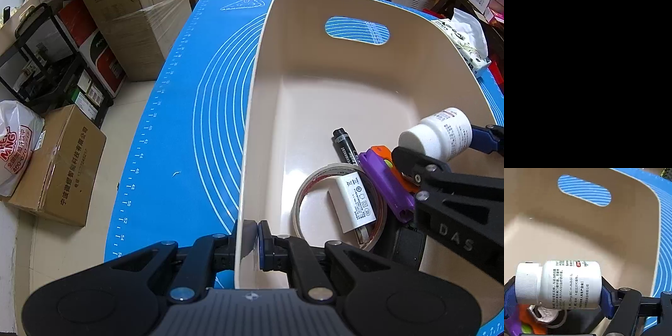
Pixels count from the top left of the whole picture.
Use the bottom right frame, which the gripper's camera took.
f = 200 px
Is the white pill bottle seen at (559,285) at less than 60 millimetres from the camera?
no
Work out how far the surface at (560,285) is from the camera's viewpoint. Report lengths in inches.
approximately 4.4 inches
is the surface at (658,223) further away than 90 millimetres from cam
yes
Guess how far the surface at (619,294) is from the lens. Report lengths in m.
approximately 0.102 metres
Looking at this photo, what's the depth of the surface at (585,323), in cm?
approximately 18.8 centimetres
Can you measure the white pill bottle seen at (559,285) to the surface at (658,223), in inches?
approximately 4.6 inches
